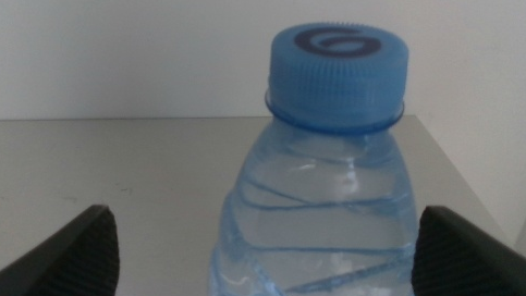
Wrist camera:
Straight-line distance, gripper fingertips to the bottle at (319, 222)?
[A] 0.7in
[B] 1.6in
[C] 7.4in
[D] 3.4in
[C] 7.4in

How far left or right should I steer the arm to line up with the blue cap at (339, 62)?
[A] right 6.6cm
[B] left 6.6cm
[A] right 6.6cm

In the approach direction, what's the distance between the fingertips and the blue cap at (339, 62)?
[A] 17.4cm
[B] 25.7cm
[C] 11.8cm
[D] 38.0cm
[B] 25.7cm

